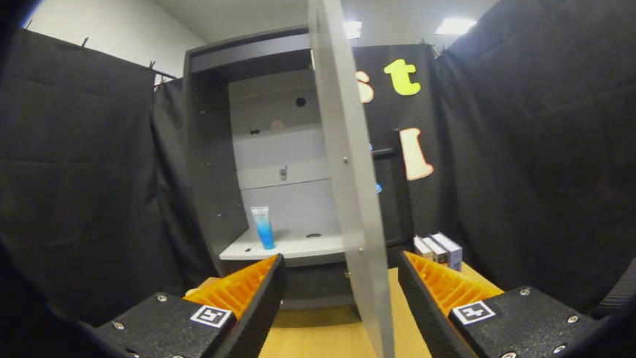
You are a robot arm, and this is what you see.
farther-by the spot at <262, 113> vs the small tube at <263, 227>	21.2 centimetres
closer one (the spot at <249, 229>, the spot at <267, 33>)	The spot at <267, 33>
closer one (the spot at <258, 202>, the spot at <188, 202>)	The spot at <258, 202>
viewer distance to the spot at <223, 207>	65.9 centimetres
